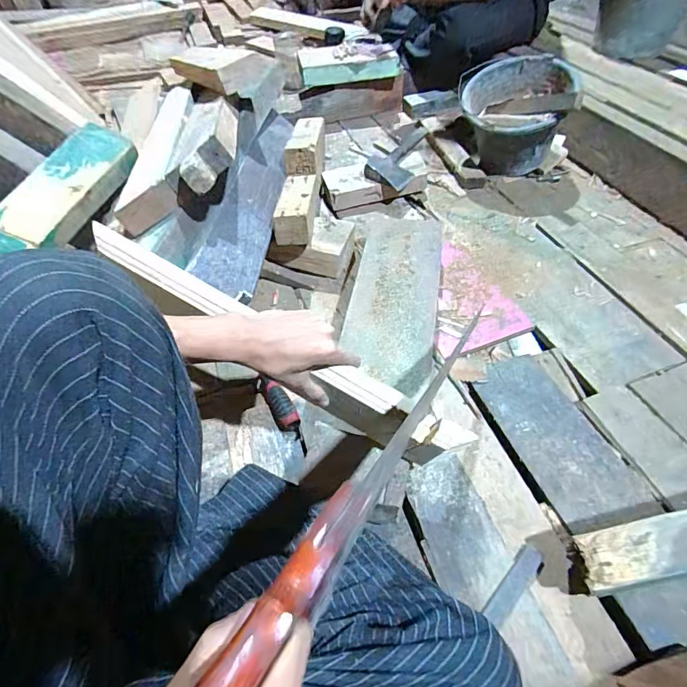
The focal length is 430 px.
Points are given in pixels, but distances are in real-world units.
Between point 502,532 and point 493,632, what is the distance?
196 millimetres

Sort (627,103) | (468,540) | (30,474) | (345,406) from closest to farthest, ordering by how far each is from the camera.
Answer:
(30,474) < (345,406) < (468,540) < (627,103)

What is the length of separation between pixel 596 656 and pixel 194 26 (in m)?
2.394

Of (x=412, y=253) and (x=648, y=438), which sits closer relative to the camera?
(x=648, y=438)

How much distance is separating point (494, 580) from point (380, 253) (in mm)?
537

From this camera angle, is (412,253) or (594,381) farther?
(412,253)

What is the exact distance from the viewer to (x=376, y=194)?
1010 millimetres

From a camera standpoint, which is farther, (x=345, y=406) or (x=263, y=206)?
(x=263, y=206)

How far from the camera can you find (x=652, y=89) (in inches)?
40.23

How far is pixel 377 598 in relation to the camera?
412 mm

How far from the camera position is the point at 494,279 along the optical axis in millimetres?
854

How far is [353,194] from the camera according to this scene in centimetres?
101.1

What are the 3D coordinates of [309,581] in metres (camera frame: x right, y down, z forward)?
(-0.018, 0.126, 0.228)

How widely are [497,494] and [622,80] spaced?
1.125 metres

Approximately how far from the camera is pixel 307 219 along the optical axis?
77.6 centimetres

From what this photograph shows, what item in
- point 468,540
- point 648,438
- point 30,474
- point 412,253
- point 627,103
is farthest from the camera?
point 627,103

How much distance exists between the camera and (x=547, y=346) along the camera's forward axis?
0.755 metres

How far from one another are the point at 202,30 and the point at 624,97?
172.4 cm

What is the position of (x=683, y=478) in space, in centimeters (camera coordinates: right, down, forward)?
(46.4, 18.4, 58.6)

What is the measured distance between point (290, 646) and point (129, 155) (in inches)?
35.81

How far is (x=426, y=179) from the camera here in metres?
1.025

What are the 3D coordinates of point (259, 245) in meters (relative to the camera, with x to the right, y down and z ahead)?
(-0.147, -0.171, 0.755)

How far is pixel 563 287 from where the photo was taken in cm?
82.4
